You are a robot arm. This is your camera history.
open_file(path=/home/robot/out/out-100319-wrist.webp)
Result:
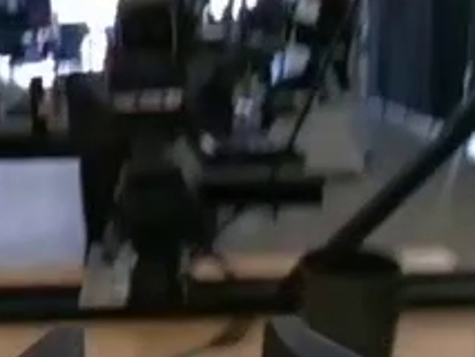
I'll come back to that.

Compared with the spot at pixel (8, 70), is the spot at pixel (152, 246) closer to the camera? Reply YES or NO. YES
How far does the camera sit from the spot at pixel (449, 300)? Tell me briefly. 78.5 cm or so.
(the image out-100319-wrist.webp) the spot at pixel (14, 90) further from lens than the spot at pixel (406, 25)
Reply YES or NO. NO
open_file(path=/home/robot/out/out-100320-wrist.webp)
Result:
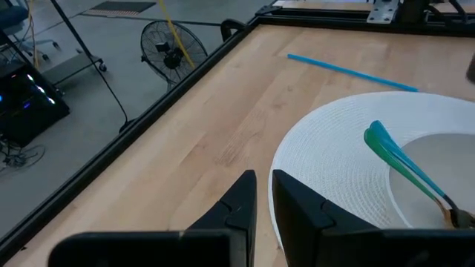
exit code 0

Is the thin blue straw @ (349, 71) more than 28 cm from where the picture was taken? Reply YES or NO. YES
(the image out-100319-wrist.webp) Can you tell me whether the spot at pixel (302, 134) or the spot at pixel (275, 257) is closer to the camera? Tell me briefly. The spot at pixel (275, 257), I think.
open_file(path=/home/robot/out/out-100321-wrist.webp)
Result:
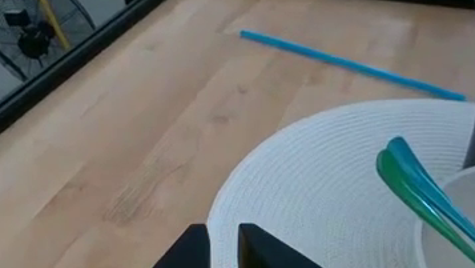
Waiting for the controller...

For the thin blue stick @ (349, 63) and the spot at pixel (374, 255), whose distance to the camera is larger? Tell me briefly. It's the thin blue stick @ (349, 63).
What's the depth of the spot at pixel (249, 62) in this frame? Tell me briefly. Somewhere near 50.5 cm.
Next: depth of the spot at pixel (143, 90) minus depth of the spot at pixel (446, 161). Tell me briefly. Roughly 9.5 cm.
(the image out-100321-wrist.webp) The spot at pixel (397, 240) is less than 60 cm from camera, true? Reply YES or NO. YES
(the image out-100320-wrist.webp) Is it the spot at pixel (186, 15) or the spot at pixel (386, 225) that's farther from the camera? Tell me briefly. The farther one is the spot at pixel (186, 15).
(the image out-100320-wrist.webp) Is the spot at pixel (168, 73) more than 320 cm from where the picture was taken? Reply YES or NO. NO
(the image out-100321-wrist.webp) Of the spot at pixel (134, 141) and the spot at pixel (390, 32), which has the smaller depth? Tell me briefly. Closer: the spot at pixel (134, 141)
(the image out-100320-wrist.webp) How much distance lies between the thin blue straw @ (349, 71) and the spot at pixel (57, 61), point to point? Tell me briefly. Looks like 355.2 cm.
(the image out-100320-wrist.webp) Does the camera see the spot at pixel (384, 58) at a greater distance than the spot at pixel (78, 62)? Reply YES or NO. NO
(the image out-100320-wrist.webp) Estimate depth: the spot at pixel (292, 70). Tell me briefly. It's about 49.5 cm away.
